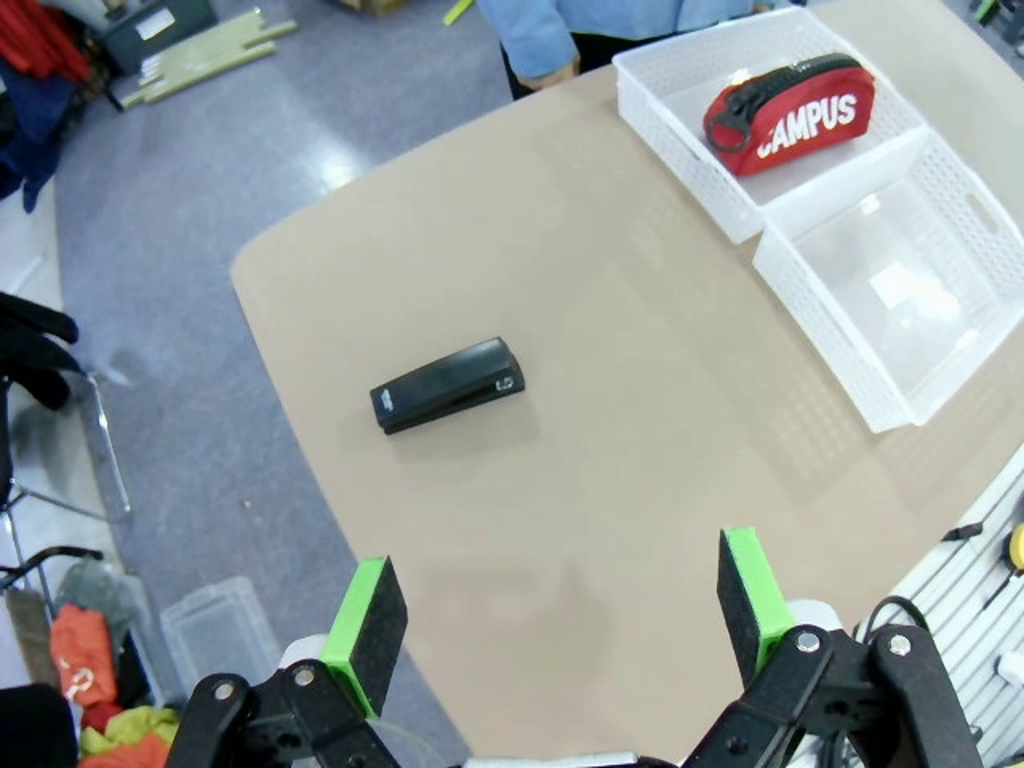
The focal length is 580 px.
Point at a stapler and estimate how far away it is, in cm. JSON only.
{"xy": [452, 386], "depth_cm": 43.0}
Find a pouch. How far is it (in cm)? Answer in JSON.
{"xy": [792, 112], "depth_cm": 47.7}
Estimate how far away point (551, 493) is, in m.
0.45
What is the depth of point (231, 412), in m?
1.45
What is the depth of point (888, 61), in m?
0.59
